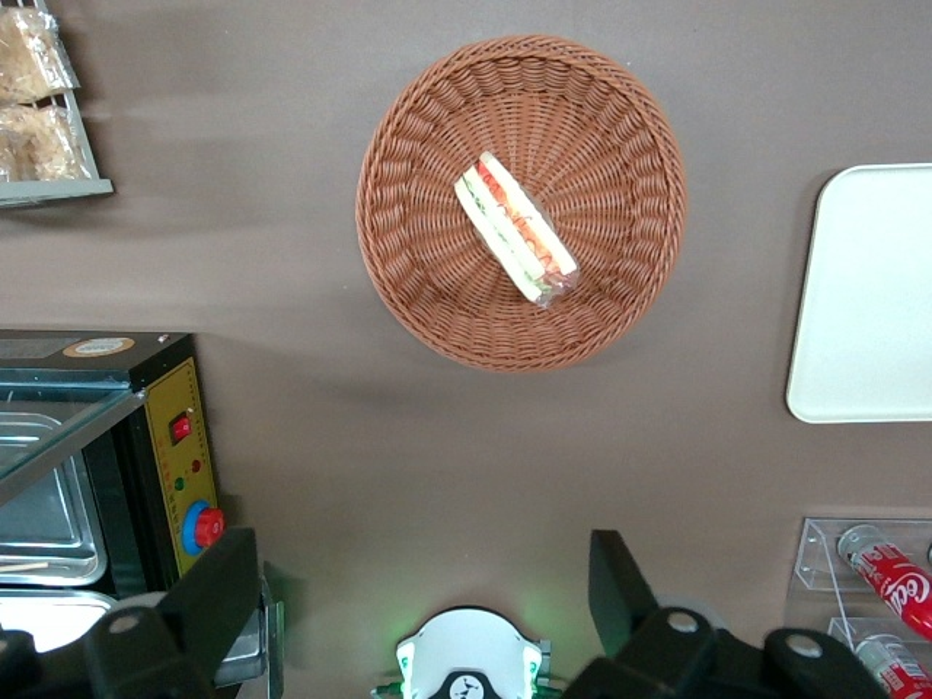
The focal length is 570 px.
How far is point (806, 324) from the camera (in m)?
0.581
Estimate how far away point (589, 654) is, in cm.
73.7
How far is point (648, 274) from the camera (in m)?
0.519
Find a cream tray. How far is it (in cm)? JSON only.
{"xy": [867, 291], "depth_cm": 56.9}
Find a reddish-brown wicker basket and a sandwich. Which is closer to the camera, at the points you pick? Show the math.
Reddish-brown wicker basket: pixel (421, 162), depth ≈ 53.2 cm
Sandwich: pixel (519, 227), depth ≈ 46.7 cm
Compare the depths: 46.7 < 53.2
Answer: sandwich
